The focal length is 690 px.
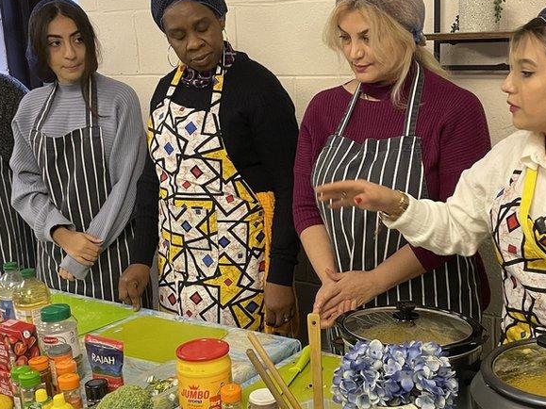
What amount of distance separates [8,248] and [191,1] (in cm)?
121

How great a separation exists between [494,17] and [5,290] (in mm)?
1475

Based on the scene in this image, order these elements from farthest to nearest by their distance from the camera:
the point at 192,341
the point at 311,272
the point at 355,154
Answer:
1. the point at 311,272
2. the point at 355,154
3. the point at 192,341

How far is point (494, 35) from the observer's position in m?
1.82

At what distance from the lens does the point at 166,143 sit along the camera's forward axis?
2.03 meters

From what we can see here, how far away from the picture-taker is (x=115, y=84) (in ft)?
7.26

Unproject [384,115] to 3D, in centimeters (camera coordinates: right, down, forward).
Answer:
(27, -22, 169)

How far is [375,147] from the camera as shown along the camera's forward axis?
168cm

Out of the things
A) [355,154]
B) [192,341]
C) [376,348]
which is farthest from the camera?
[355,154]

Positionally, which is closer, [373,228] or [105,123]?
[373,228]

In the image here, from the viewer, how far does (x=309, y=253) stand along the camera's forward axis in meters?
1.79

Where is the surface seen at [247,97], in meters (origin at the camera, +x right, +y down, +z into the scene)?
(-0.07, -0.30, 1.94)

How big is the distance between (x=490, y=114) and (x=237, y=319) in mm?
944

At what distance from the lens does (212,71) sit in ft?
6.53

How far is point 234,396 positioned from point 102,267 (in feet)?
3.76

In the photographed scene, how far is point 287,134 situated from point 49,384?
95cm

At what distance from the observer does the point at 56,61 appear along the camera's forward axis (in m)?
2.15

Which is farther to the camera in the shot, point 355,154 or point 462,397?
point 355,154

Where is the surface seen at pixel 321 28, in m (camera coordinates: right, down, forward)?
(0.16, -0.58, 2.27)

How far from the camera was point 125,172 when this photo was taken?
2.17 metres

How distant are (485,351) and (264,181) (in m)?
0.85

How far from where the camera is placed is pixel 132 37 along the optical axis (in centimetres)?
272

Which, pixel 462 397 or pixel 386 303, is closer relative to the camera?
pixel 462 397
